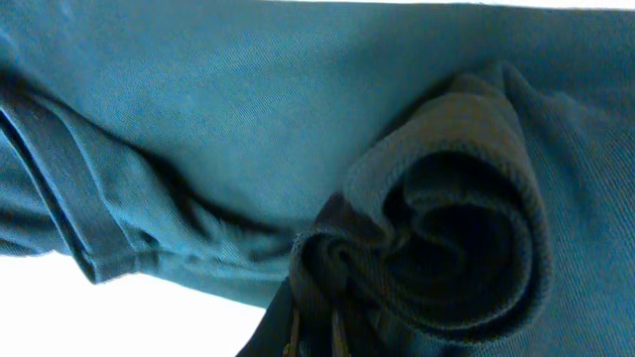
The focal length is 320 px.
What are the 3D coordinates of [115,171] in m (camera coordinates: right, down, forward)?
(-0.082, -0.003, 0.132)

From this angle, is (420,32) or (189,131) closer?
(420,32)

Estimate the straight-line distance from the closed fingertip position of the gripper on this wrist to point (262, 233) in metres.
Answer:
0.057

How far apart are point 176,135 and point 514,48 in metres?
0.132

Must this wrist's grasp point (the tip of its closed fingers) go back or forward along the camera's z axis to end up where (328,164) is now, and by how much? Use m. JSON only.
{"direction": "forward", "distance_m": 0.037}

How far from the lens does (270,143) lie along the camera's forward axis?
135mm

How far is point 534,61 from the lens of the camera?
10.9 centimetres

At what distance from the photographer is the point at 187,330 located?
0.735 ft

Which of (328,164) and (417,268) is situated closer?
(417,268)

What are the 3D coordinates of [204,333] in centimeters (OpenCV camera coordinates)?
(-7.5, 10.7, 21.9)

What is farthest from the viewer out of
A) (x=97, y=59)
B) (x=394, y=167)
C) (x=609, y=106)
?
(x=97, y=59)

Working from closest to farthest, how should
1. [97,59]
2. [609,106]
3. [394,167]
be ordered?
1. [394,167]
2. [609,106]
3. [97,59]

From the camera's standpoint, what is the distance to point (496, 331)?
83 mm

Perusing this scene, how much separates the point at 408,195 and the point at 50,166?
134 mm

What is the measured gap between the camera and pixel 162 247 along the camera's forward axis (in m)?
0.147

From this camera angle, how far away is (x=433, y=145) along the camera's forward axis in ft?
0.251

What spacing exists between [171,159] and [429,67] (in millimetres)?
112

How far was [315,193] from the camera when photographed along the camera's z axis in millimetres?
137

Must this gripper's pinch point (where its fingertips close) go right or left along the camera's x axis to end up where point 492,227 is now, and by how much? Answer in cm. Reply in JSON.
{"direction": "right", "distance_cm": 4.7}

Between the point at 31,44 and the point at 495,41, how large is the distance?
182 millimetres

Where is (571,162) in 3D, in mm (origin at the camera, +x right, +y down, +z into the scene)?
(79, -5, 98)

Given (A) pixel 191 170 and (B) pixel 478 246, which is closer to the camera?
(B) pixel 478 246

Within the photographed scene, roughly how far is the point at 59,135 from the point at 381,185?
0.422ft

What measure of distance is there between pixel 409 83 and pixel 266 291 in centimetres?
11.7

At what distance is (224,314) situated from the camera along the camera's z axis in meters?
0.206

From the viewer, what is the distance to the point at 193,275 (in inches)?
6.31

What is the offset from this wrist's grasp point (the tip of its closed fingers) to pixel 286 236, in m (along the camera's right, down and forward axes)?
(-0.013, -0.008, 0.051)
